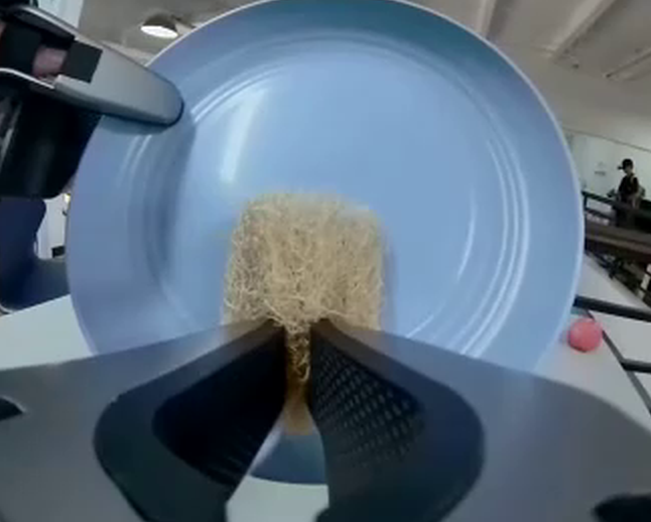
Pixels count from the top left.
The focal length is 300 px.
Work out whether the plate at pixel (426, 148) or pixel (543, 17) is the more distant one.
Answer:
pixel (543, 17)
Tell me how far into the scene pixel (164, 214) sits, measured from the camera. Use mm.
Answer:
171 millimeters
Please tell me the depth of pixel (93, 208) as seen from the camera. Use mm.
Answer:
144 millimeters
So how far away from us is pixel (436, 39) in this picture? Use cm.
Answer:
14.3 centimeters
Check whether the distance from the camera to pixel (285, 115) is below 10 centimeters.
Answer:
no
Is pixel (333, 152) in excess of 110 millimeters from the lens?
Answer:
yes
